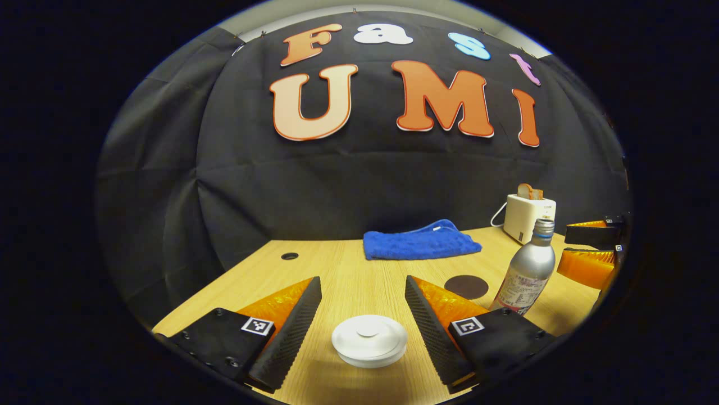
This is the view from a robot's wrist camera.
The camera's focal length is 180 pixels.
What's the distance to the dark round coaster located at (x=467, y=286) from the camera position? Reply in plain English. -> The z-distance from the camera to the dark round coaster located at (x=467, y=286) is 28.6 centimetres.
Let me know the depth of the lidded white teacup located at (x=368, y=340). Reply in plain English. -> The estimated depth of the lidded white teacup located at (x=368, y=340) from the camera is 14.0 centimetres.
How much distance separates the camera from the blue towel located at (x=420, y=242)? Reply in plain English. -> The z-distance from the camera to the blue towel located at (x=420, y=242) is 49.0 centimetres.
